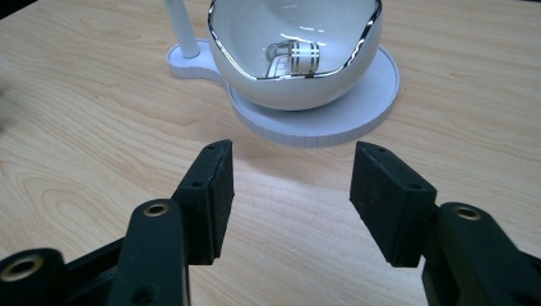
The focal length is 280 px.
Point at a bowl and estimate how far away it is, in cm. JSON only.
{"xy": [294, 47], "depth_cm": 18.0}
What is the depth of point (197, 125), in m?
0.27
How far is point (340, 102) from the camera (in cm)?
25.0
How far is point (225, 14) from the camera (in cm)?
23.5
